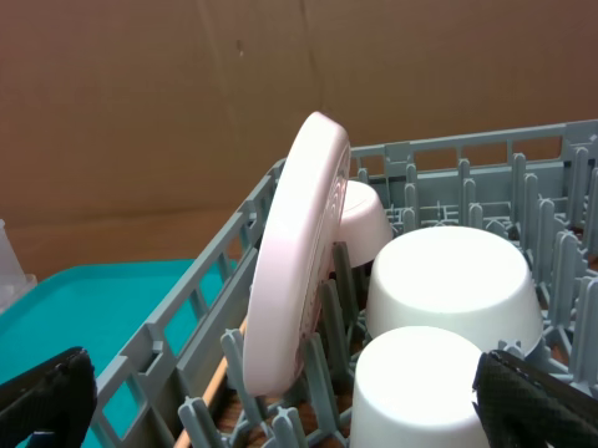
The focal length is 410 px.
- Along the approach direction, how far is the white bowl near (451,284) past the fingertips? Round it.
- 14 cm
- For alignment with the white bowl near (451,284), what lateral step should the arm take? Round it.
- Right 10 cm
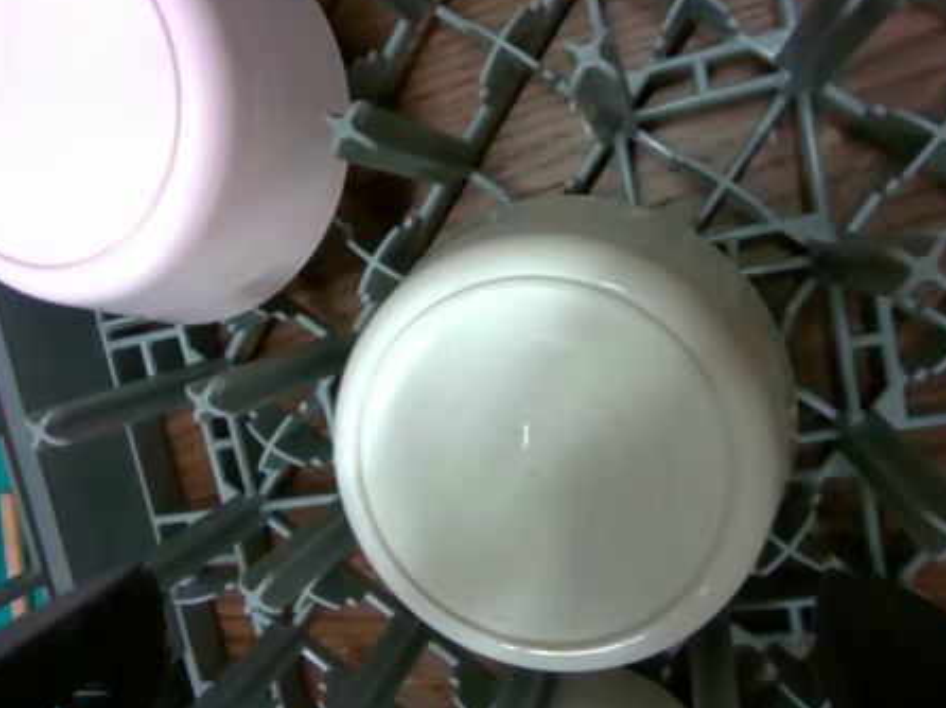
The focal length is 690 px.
- Along the approach direction, how far is the white bowl near (565,405) past the fingertips? Round it.
- 5 cm
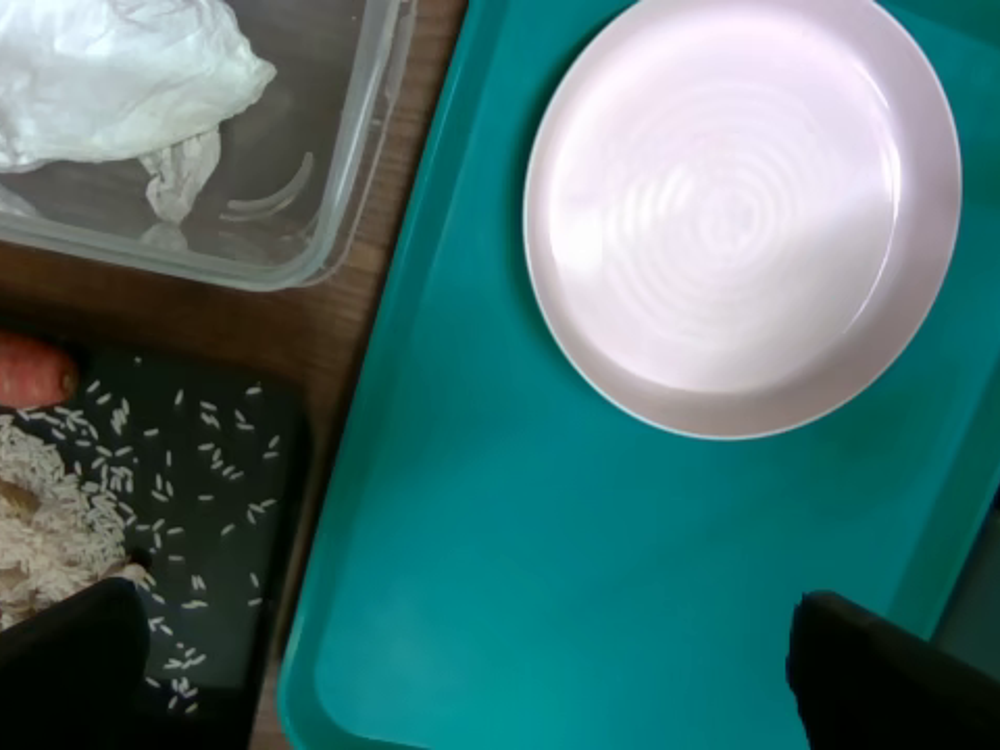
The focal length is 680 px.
- Along the approach direction, how far is the white bowl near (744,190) past the fingertips? Round it.
- 22 cm
